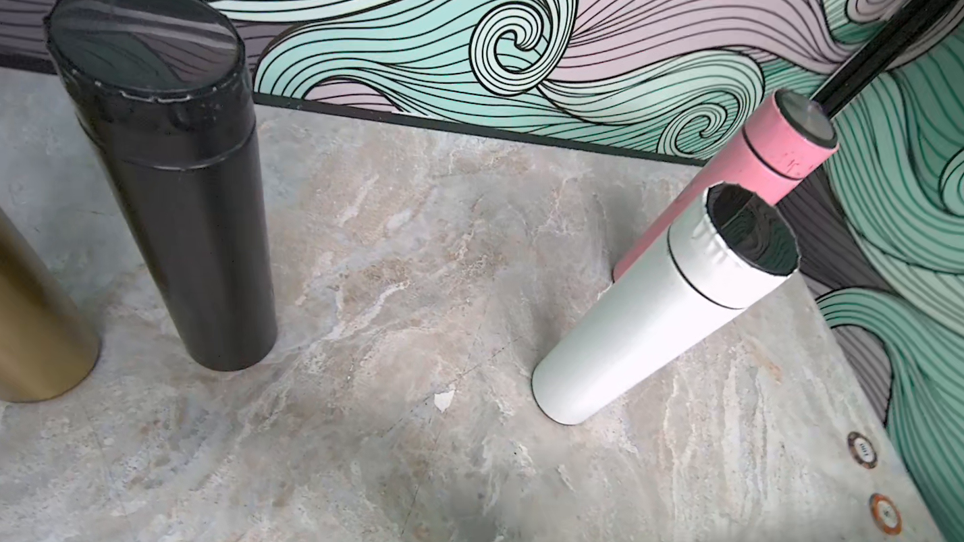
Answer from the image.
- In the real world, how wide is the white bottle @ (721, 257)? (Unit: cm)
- roughly 6.0 cm
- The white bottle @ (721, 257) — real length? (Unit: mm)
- Roughly 227 mm.
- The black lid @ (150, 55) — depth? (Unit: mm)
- Roughly 166 mm from the viewpoint.
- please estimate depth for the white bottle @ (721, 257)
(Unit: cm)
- Approximately 23.6 cm.
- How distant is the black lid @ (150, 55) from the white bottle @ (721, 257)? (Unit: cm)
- Looks like 26.1 cm.
